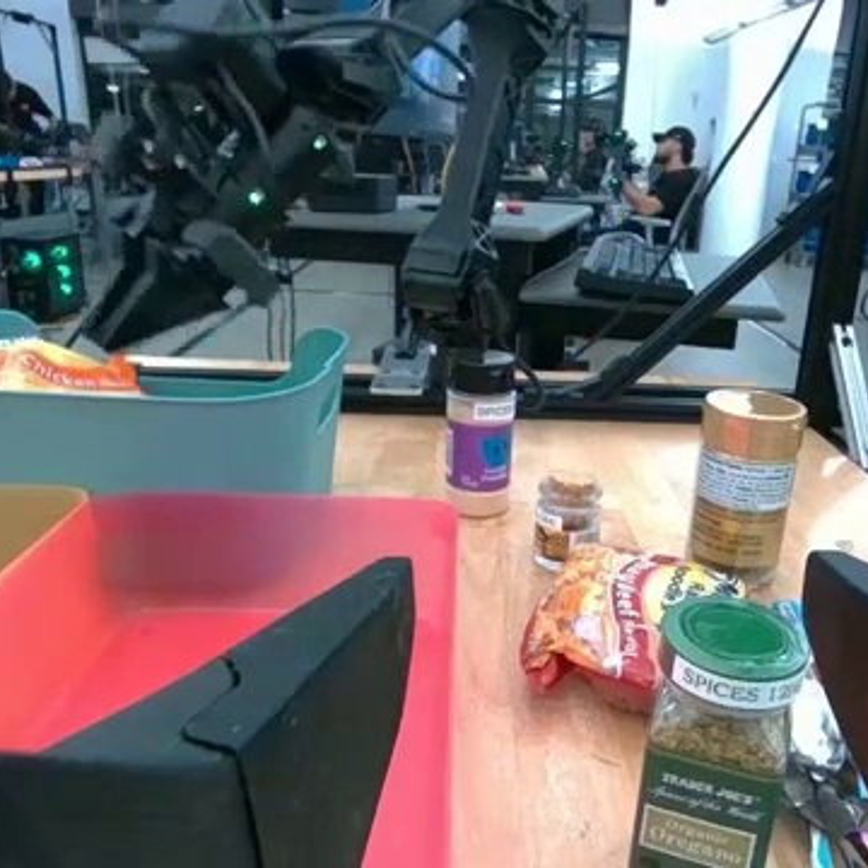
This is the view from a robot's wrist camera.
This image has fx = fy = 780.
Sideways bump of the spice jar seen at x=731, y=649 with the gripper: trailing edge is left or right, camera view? left
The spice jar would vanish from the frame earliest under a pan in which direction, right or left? left
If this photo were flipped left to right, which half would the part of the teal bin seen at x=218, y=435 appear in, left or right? right
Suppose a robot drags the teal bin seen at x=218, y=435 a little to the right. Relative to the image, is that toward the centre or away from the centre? toward the centre
